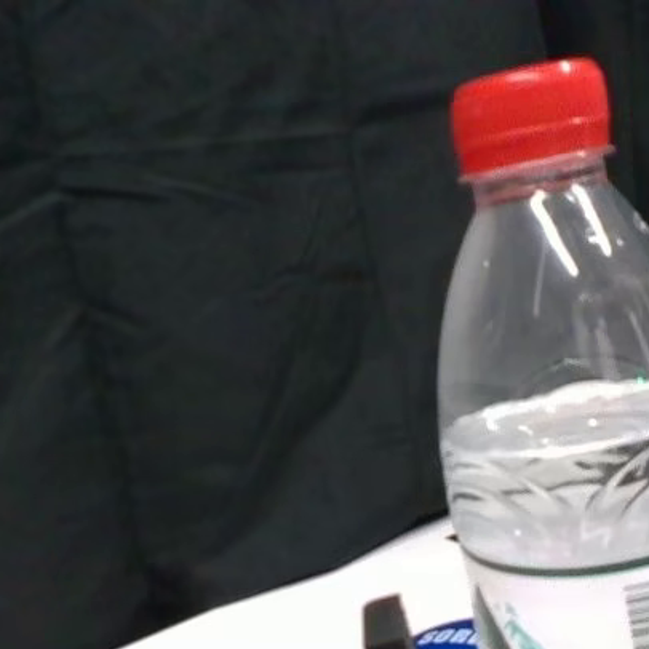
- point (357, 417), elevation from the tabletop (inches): 3.4
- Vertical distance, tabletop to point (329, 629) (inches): 0.0
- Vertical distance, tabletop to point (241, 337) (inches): 6.0
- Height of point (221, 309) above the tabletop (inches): 6.7
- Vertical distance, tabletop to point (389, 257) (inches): 7.0
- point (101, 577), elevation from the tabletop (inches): 1.5
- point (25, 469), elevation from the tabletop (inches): 4.4
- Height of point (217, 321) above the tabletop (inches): 6.5
